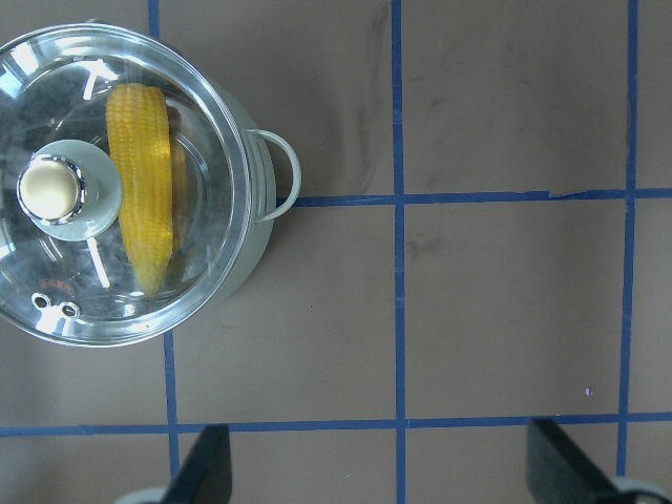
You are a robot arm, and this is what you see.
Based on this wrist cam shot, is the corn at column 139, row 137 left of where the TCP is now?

Yes.

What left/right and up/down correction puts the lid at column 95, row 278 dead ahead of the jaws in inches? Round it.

left 8; up 1

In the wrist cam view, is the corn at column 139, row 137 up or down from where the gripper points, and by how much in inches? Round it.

up 5

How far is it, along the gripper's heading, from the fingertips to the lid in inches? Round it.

9

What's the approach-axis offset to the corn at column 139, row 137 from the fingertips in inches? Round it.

9

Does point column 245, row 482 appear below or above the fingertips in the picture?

Below.

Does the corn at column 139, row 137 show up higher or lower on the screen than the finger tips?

Higher.

